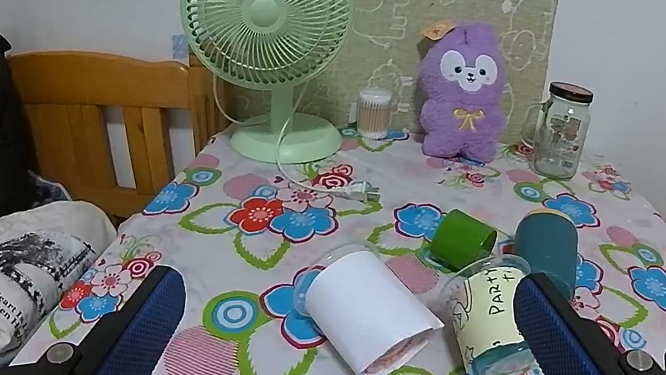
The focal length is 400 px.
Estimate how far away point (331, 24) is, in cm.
47.1
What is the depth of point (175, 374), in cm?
23.4
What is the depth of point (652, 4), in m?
0.561
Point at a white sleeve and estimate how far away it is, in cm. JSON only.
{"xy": [372, 309], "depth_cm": 24.0}
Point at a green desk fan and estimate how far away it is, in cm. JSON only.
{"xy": [269, 41], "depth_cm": 45.5}
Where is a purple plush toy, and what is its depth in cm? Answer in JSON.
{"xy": [465, 93], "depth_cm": 57.6}
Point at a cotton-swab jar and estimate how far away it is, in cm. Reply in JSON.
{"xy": [375, 112], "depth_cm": 65.5}
